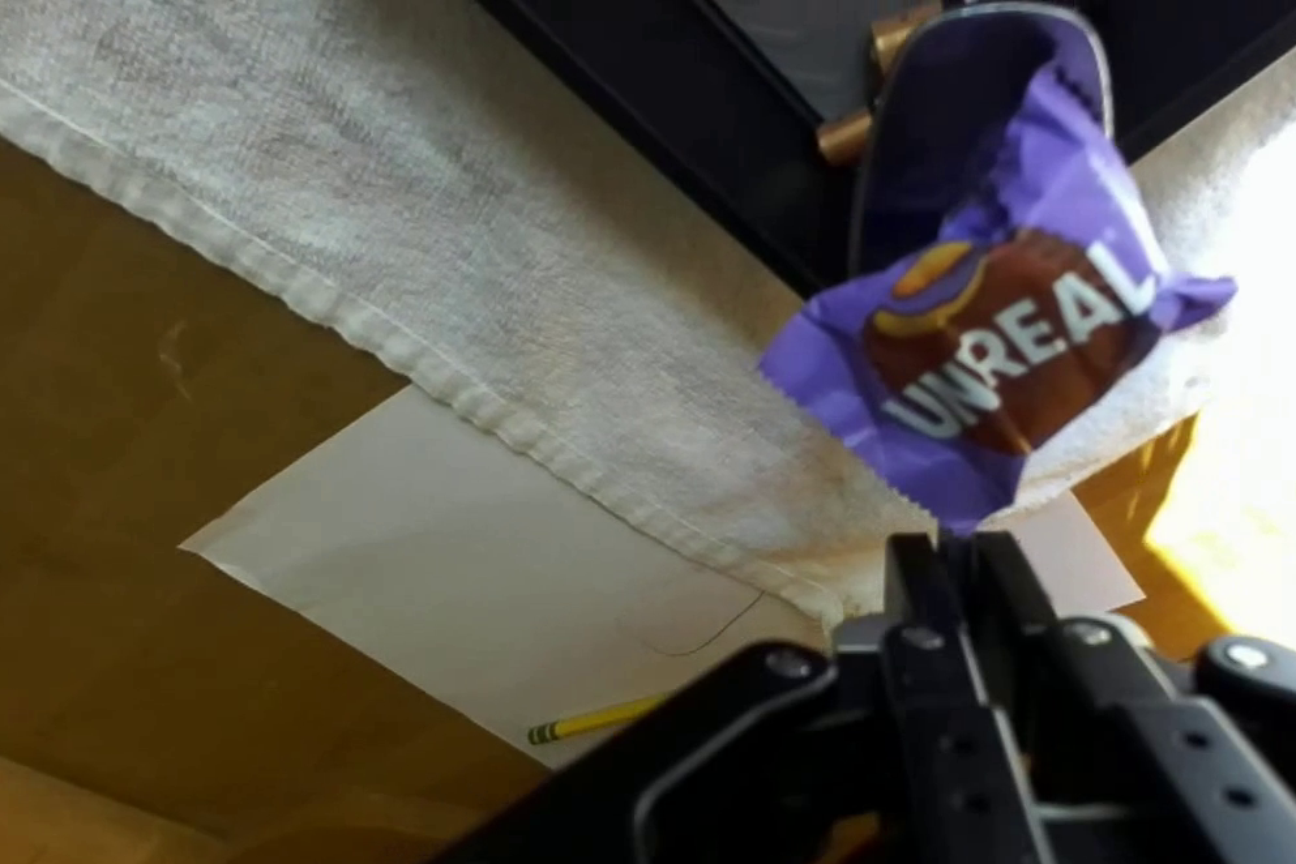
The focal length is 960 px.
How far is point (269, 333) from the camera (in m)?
0.285
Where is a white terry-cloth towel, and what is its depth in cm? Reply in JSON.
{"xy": [342, 138], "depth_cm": 24.1}
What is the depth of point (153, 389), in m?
0.302
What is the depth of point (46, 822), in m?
0.465
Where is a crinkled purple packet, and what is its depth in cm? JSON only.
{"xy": [957, 350], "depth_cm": 13.7}
